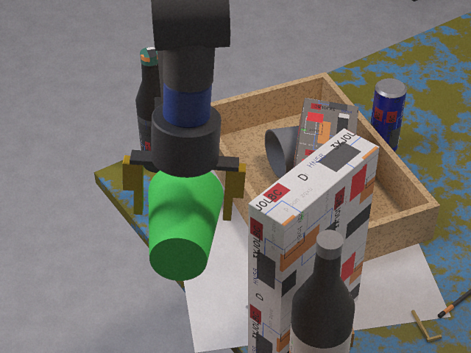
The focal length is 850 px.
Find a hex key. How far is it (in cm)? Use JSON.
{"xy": [423, 329], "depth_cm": 121.8}
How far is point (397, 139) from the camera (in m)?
1.489
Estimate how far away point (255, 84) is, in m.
3.068
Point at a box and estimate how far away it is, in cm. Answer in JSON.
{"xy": [295, 227], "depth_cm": 98.5}
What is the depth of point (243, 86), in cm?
305.8
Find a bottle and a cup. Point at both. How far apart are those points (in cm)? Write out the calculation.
Bottle: pixel (323, 303), depth ≈ 98.5 cm
Cup: pixel (182, 223), depth ≈ 89.2 cm
Difference across the image ≈ 18.5 cm
Depth difference = 98.5 - 89.2 = 9.3 cm
Straight-line distance = √(difference across the image² + depth difference²) = √(18.5² + 9.3²) = 20.7 cm
